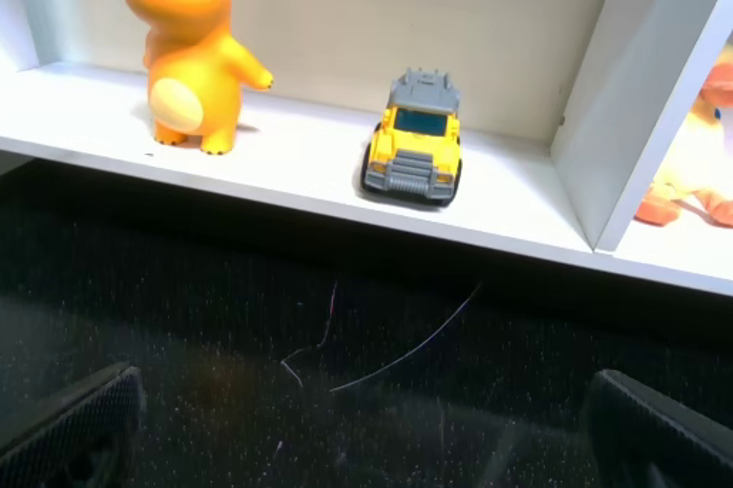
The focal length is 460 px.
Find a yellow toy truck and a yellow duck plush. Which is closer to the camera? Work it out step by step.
Yellow toy truck: pixel (413, 162), depth ≈ 28.2 cm
Yellow duck plush: pixel (695, 157), depth ≈ 31.4 cm
Compare the depths: 28.2 < 31.4
Closer: yellow toy truck
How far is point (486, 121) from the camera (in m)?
0.437
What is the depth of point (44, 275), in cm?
35.4
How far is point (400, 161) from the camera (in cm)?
28.3
